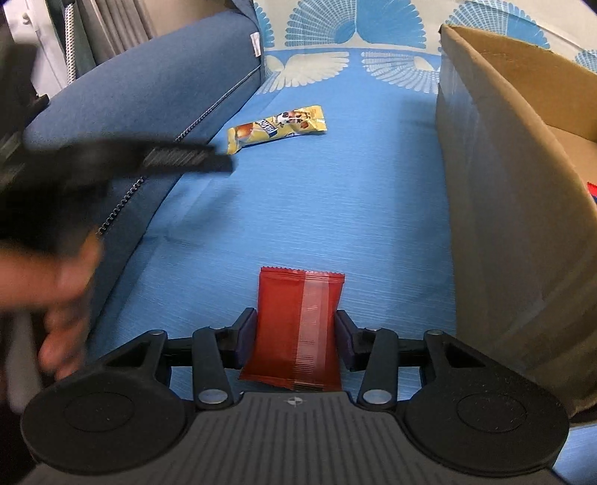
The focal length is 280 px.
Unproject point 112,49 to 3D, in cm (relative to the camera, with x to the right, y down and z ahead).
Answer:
(-50.0, -54.9, 48.4)

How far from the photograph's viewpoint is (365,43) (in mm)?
422

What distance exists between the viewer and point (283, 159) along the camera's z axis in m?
0.289

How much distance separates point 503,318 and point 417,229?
12.7 cm

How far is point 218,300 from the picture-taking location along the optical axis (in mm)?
198

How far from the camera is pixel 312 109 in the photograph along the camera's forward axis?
11.95 inches

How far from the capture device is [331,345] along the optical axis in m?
0.131

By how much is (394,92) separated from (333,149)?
7.31 inches

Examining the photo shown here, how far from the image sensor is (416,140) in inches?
10.95

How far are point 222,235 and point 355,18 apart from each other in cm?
49.1

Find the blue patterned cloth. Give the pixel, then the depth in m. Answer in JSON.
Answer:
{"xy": [317, 193], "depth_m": 0.249}

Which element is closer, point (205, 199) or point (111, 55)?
point (205, 199)

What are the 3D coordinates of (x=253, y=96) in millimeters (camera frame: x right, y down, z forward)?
(-77, -277, 446)

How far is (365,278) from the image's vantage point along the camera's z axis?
190 mm

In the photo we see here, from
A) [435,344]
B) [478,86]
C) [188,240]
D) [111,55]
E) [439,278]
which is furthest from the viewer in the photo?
[111,55]

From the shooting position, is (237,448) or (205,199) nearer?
(237,448)

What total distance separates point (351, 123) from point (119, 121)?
26.7cm

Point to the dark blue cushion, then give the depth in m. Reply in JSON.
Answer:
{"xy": [148, 93], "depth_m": 0.246}

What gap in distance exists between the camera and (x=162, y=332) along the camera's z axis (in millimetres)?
87
